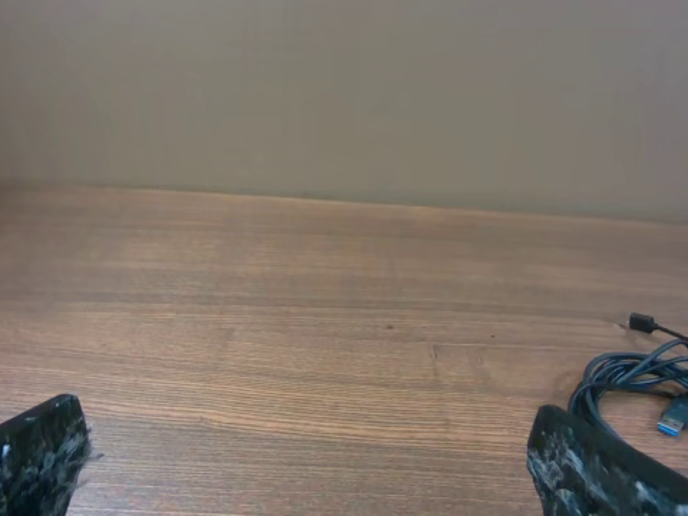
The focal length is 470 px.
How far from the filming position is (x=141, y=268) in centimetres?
44.8

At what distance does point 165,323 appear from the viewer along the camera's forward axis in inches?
14.96

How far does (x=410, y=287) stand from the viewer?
0.455 meters

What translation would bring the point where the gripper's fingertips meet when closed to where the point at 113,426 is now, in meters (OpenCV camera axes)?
(-0.141, 0.074, 0.193)

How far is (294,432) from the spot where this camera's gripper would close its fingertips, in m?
0.219

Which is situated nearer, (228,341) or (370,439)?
(370,439)

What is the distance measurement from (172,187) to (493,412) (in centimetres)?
49.7

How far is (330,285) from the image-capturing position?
0.446 metres

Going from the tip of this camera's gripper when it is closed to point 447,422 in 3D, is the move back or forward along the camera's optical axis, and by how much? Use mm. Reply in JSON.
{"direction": "forward", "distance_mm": 222}

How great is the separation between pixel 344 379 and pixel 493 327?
149 millimetres

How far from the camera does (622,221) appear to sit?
0.629 m

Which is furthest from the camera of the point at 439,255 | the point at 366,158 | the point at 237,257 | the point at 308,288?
the point at 366,158

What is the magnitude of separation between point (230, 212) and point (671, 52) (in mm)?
540

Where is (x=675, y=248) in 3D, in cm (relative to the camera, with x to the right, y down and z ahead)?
(39.4, -1.1, 57.4)

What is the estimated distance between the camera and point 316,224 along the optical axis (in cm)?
55.6

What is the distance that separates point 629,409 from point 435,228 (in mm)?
287

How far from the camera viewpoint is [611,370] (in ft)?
1.151

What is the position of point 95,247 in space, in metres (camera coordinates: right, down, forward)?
(-0.264, -0.011, 0.476)

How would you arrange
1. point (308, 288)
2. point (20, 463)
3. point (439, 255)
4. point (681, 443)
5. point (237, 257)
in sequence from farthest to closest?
point (439, 255), point (237, 257), point (308, 288), point (681, 443), point (20, 463)

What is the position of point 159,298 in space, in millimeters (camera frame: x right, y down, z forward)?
(-166, 37, 409)

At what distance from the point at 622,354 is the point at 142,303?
15.38 inches

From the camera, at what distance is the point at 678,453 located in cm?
31.2

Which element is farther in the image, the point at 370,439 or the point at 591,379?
the point at 591,379

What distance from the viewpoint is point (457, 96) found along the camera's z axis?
1.869 feet

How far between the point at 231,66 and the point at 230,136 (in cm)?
8.6

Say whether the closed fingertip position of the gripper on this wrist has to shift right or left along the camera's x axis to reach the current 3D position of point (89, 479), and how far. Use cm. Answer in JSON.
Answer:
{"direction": "left", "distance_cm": 13.9}

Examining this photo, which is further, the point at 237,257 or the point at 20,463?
the point at 237,257
